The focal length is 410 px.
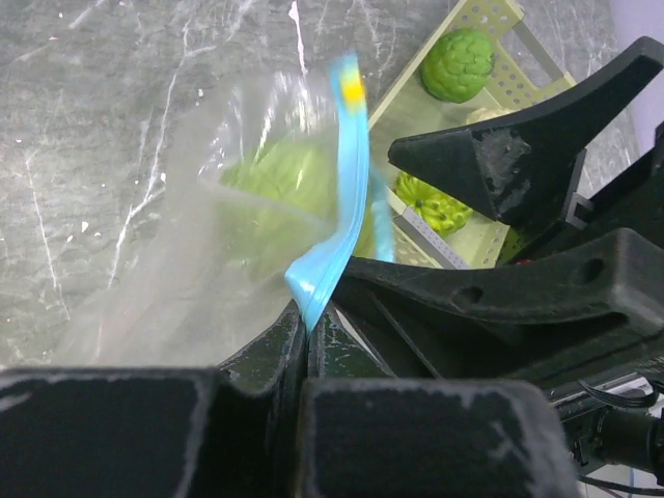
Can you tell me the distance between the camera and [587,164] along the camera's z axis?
59.1 cm

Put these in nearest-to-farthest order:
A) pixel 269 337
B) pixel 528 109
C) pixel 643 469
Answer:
1. pixel 269 337
2. pixel 528 109
3. pixel 643 469

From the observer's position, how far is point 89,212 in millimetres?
293

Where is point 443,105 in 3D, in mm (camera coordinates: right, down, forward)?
(129, -168, 463)

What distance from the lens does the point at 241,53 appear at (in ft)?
1.198

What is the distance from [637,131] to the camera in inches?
27.74

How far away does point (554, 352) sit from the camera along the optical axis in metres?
0.102

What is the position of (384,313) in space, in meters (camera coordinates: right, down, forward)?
(0.020, 0.023, 0.153)

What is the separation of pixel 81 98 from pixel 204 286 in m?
0.169

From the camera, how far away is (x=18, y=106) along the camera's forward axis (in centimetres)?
28.2

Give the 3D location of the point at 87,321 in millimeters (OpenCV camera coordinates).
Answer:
(-171, 49, 283)

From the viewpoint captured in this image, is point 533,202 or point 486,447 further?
point 533,202

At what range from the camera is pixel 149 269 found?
306 millimetres

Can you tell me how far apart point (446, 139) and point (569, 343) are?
0.430 ft

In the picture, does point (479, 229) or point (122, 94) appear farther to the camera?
point (479, 229)

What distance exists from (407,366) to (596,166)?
59.8cm

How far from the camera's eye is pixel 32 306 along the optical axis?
27.0 cm

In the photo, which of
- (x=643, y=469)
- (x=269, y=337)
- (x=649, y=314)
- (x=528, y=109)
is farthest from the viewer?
(x=643, y=469)

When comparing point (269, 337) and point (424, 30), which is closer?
point (269, 337)

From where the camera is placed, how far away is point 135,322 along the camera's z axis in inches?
11.64

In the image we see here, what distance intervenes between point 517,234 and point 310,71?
0.910 ft

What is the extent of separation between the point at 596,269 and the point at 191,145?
31.2cm

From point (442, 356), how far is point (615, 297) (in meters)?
0.071
